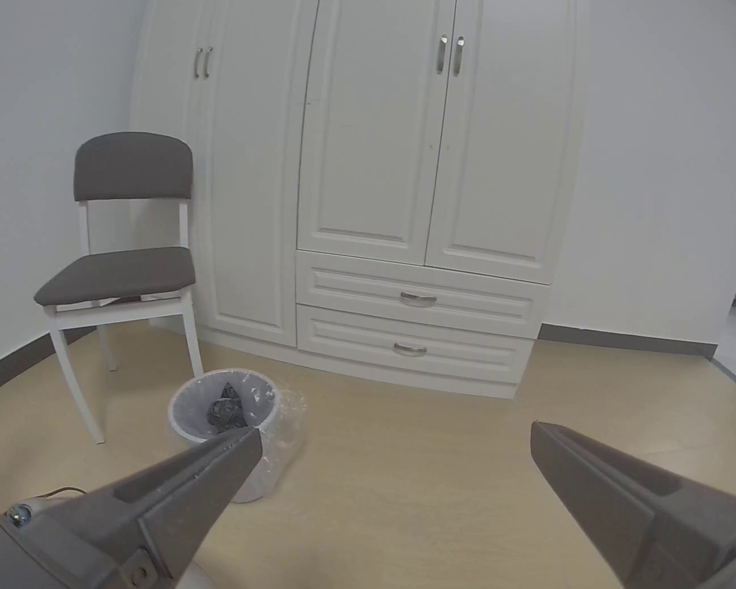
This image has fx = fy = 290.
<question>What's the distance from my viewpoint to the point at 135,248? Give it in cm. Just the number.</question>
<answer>105.8</answer>
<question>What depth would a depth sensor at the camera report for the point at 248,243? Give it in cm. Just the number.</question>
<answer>94.3</answer>
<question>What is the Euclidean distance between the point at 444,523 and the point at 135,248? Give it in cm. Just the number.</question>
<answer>144.2</answer>
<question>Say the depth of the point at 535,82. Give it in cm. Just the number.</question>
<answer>60.5</answer>
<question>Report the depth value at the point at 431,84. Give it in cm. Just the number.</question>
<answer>67.0</answer>
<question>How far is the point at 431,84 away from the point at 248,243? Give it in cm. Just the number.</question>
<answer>74.3</answer>
